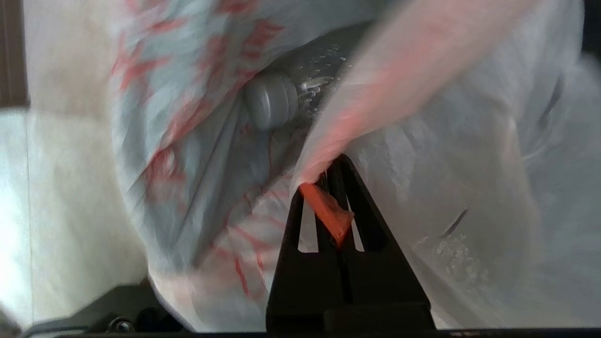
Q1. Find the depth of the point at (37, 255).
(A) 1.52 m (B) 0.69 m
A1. (B)

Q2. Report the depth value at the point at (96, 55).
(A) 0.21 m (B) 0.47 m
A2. (B)

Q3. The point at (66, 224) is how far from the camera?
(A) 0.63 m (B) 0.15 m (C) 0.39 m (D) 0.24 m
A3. (A)

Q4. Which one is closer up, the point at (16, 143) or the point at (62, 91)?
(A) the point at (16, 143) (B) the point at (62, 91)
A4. (B)

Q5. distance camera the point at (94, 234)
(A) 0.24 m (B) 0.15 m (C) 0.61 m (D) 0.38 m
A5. (C)

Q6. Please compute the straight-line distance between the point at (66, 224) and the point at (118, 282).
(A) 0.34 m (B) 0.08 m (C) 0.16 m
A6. (C)

